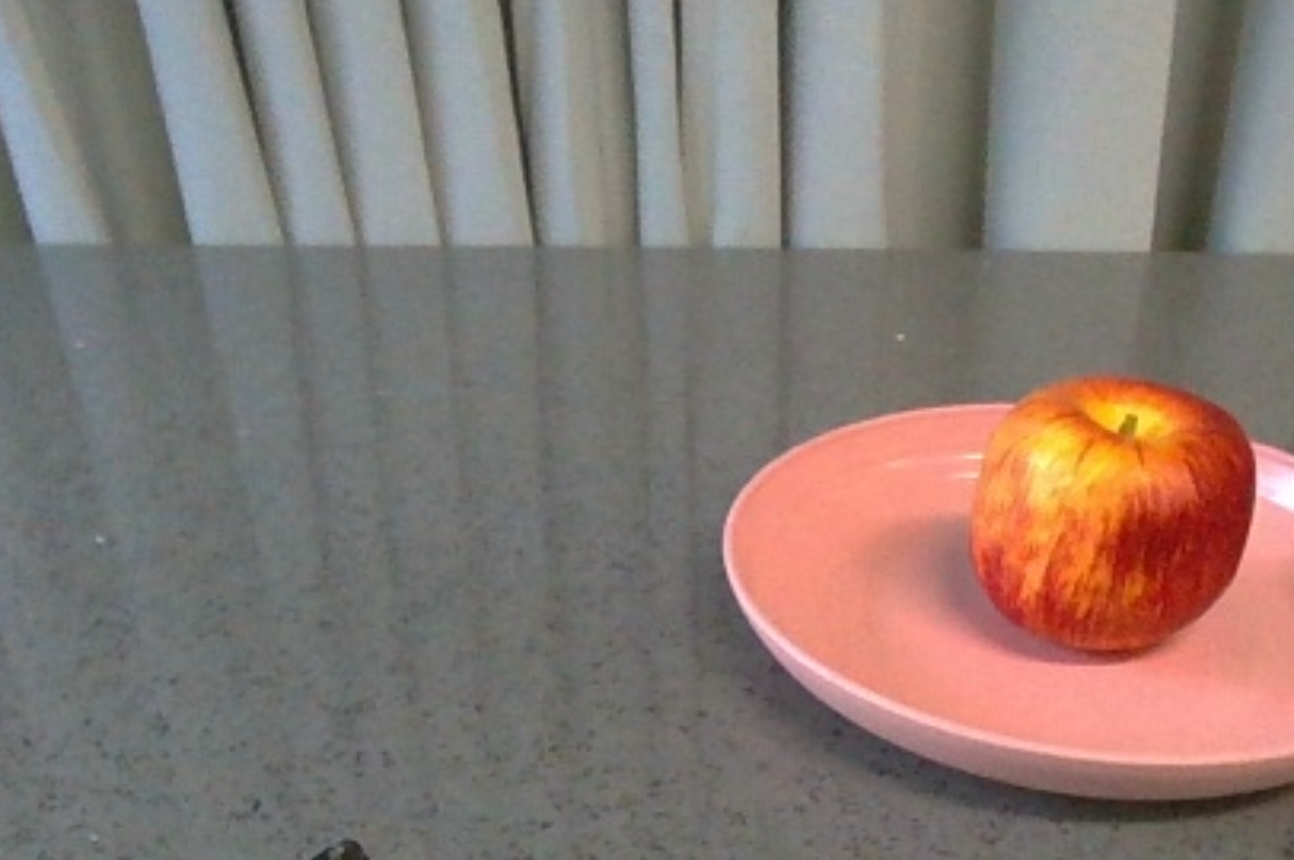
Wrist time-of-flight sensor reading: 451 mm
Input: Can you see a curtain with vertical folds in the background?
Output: Yes, a pale curtain with vertical folds hangs in the background.
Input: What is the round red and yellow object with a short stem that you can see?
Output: It is an apple.
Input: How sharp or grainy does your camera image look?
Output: Slightly soft and grainy.
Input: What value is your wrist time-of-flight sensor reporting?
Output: My wrist time-of-flight sensor is reporting 451 mm.
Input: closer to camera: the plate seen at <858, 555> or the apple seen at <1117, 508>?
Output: the apple
